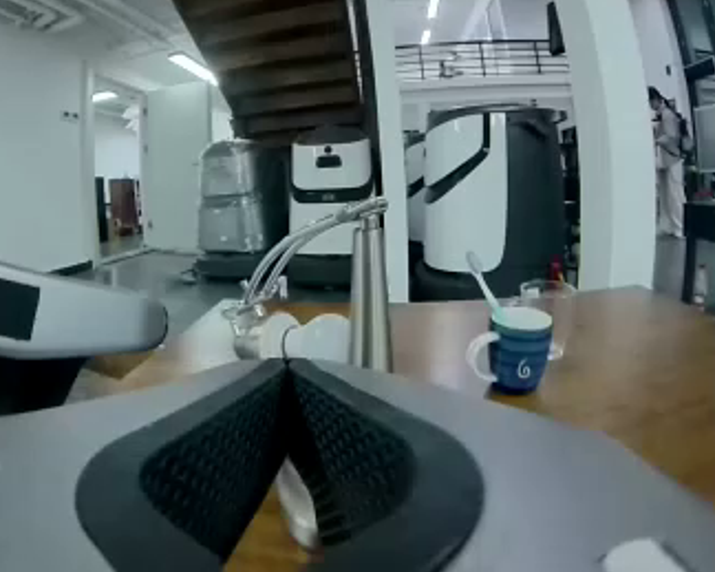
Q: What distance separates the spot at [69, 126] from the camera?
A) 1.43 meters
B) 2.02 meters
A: B)
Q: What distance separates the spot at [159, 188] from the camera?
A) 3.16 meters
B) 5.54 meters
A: A)
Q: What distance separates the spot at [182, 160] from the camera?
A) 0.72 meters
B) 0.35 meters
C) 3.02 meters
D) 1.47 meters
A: C)
